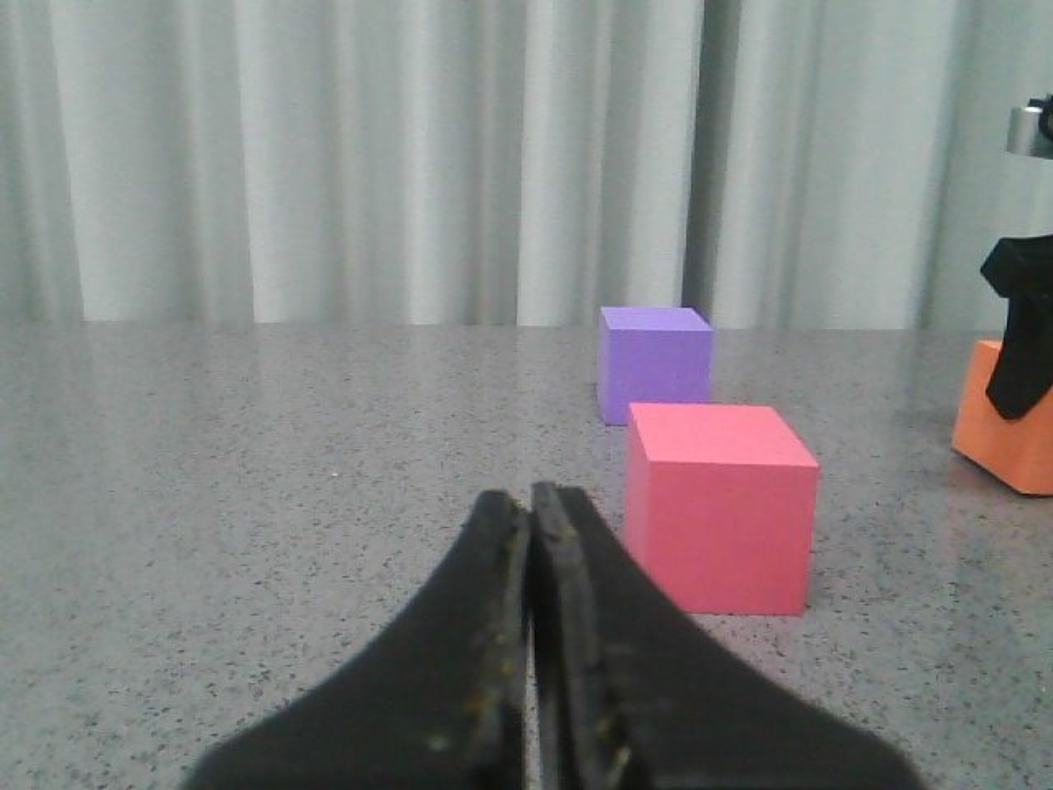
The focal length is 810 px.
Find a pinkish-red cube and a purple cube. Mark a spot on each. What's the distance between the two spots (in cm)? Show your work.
Pinkish-red cube: pixel (721, 478), depth ≈ 28.9 cm
Purple cube: pixel (655, 349), depth ≈ 47.1 cm
Gap in the image plane ≈ 4.9 cm
Depth gap = 47.1 − 28.9 = 18.2 cm
Straight-line distance = √(gap in the image plane² + depth gap²) = √(4.9² + 18.2²) = 18.8 cm
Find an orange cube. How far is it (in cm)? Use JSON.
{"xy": [1011, 448], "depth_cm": 41.2}
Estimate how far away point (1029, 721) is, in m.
0.254
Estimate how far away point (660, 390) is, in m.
0.479
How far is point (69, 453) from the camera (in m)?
0.432
